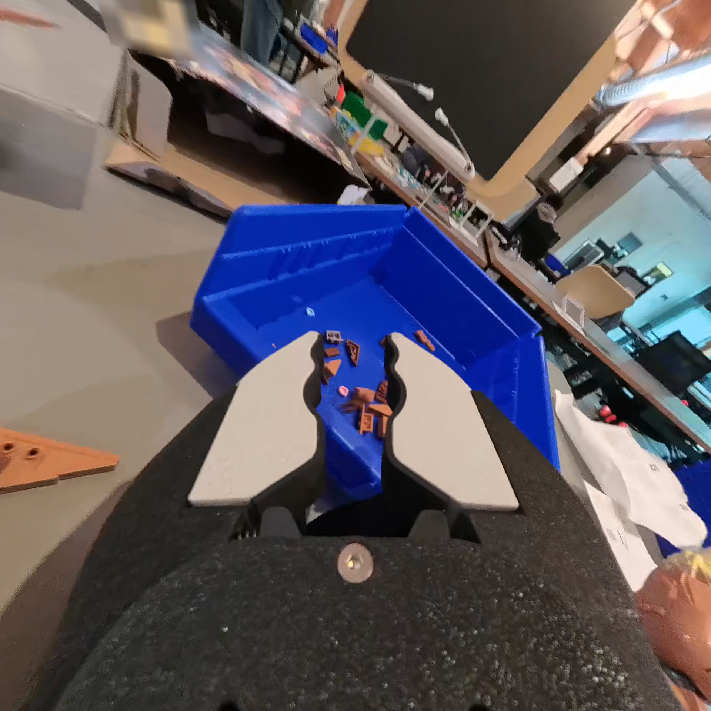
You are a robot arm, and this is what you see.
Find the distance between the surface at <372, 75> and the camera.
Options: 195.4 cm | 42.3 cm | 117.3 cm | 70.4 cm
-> 42.3 cm
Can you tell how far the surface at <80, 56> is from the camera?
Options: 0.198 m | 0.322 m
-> 0.198 m
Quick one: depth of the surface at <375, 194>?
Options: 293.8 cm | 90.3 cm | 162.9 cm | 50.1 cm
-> 162.9 cm
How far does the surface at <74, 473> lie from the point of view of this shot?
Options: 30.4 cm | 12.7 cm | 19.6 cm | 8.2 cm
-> 12.7 cm
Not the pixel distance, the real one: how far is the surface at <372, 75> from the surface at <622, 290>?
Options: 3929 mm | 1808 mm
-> 1808 mm
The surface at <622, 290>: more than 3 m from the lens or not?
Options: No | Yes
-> No
